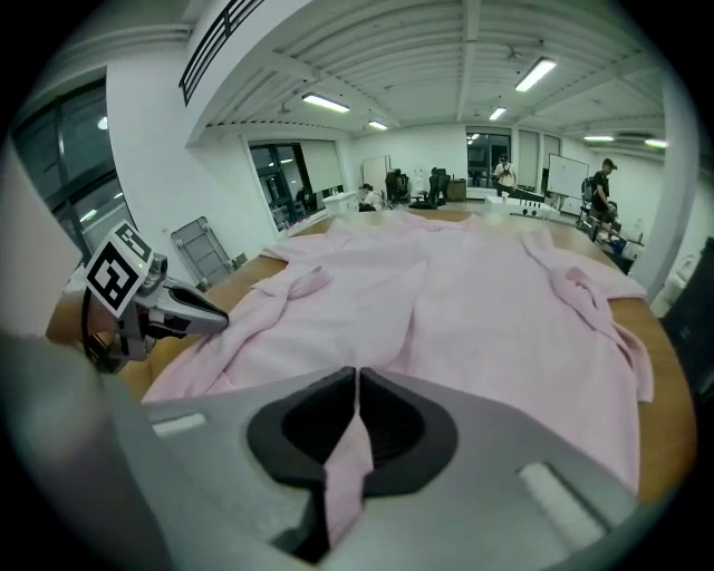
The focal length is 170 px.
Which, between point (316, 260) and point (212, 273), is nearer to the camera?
point (316, 260)

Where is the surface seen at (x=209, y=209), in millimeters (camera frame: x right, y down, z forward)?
(-2556, -1318, 2164)

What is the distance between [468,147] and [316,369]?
7080 millimetres

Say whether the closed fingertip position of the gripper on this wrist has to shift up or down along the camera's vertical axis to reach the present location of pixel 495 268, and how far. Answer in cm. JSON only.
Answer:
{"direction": "up", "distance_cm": 8.1}

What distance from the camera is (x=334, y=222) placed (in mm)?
460

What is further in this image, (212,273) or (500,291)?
(212,273)

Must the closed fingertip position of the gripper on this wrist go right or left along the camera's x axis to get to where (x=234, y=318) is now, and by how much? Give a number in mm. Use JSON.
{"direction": "left", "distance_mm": 182}

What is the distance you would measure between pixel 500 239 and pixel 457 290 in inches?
8.56

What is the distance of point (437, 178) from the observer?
293.3cm

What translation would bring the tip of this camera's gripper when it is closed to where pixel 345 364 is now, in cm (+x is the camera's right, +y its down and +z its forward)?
(-0.6, 2.1, 4.4)

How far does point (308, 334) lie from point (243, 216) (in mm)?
3658

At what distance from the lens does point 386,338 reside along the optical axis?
0.547 feet

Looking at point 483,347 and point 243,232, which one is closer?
point 483,347

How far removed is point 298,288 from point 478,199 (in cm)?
677.3

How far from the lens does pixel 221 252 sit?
7.910 ft

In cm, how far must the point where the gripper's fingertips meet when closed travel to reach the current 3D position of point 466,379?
10.0

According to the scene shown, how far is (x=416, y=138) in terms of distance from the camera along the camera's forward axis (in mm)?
4370

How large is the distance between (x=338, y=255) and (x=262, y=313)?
7.30 inches

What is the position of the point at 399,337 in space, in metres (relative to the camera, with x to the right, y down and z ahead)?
(0.042, 0.052, 0.164)

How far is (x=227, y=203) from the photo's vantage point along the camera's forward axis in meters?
2.423

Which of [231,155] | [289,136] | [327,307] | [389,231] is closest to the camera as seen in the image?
[327,307]

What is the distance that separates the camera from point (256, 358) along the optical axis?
16.8 centimetres

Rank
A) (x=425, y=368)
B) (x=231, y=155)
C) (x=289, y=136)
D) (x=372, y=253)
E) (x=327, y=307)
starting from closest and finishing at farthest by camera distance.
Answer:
(x=425, y=368) → (x=327, y=307) → (x=372, y=253) → (x=231, y=155) → (x=289, y=136)

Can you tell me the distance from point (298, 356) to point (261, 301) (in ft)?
0.438

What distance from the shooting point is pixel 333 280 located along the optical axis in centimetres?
28.0

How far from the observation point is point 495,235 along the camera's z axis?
0.301 meters

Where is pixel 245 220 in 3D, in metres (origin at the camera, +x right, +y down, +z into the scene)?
(-2.217, -1.297, 2.831)
